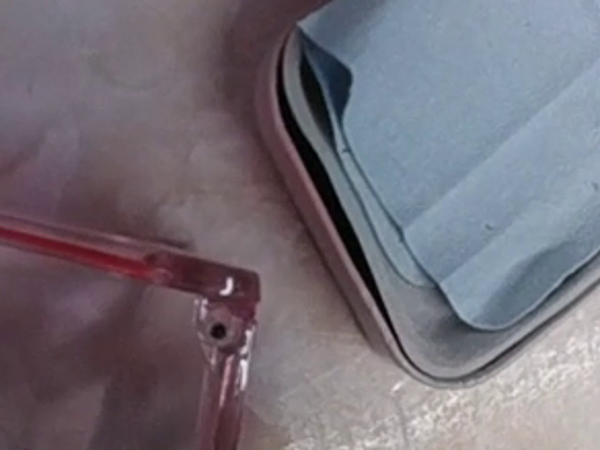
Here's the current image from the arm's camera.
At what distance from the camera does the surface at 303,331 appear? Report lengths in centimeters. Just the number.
13
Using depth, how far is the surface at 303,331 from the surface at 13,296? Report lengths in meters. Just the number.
0.05
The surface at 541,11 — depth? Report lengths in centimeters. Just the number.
13
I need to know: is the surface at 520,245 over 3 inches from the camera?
Yes
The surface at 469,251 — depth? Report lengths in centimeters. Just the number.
13
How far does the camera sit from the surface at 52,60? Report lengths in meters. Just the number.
0.12
